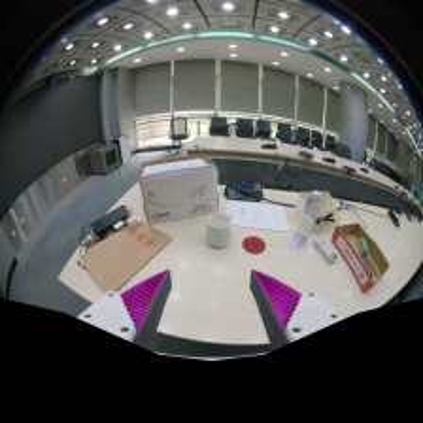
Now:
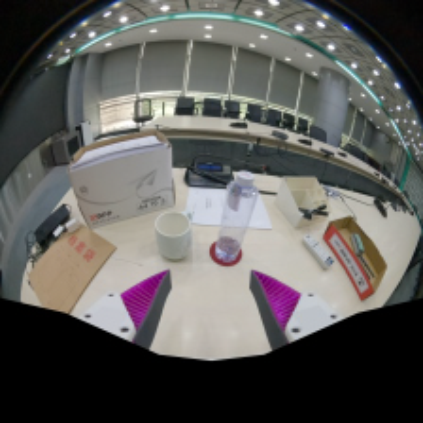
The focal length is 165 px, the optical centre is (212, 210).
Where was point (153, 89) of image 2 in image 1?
[188, 108]
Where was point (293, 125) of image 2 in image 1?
[321, 143]
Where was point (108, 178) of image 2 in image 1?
[171, 188]
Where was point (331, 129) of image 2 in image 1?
[355, 145]
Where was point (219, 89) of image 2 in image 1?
[250, 109]
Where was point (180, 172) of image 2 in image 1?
[221, 188]
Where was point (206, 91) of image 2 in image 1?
[238, 111]
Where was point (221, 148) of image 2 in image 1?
[254, 167]
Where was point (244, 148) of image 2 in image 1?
[275, 168]
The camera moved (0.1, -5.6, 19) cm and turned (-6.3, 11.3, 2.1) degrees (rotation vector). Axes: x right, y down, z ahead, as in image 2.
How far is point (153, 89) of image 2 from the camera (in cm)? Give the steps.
Match in image 1: (188, 108)
Lens distortion: too large to triangulate
Depth by eye ~ 349.4 cm
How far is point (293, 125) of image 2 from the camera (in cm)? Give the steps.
Match in image 1: (321, 143)
Lens distortion: too large to triangulate
Depth by eye ~ 464.0 cm
